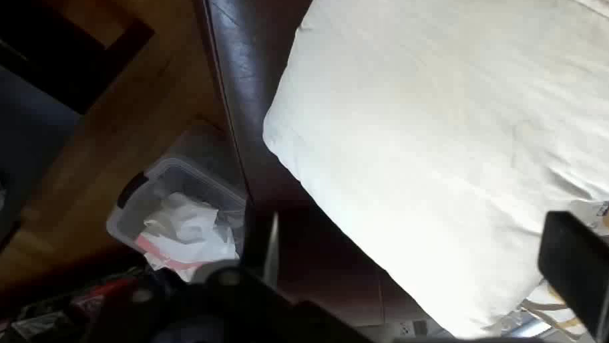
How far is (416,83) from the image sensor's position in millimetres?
549

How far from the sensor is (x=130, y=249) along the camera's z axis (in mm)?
1721

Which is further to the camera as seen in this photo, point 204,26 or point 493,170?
point 204,26

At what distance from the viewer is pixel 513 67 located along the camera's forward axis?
48.7 centimetres

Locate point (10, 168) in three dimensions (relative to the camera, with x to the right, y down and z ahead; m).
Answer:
(-0.564, -0.005, 0.952)

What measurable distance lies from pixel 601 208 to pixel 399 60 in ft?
0.885

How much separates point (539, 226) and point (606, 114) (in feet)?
0.419

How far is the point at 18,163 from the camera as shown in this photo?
3.102ft

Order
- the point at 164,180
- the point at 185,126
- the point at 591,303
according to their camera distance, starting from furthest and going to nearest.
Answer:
the point at 185,126
the point at 164,180
the point at 591,303

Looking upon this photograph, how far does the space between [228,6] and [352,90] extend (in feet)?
0.888

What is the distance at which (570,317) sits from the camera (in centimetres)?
74.7

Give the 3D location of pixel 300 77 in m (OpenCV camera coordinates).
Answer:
(-0.005, -0.129, 0.672)

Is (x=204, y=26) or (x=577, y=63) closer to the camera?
(x=577, y=63)

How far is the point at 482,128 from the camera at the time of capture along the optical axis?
509 millimetres

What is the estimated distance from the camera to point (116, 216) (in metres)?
1.204

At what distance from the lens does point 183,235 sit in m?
1.163

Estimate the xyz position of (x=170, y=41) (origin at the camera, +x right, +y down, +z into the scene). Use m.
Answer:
(-0.350, -0.339, 1.290)

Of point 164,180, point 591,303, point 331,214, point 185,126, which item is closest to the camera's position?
point 591,303

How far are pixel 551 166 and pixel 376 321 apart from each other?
0.498 m

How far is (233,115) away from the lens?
0.854 m

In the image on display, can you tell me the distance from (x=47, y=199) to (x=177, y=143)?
630mm

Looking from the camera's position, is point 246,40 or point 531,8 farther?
point 246,40

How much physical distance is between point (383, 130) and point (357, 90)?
2.39 inches
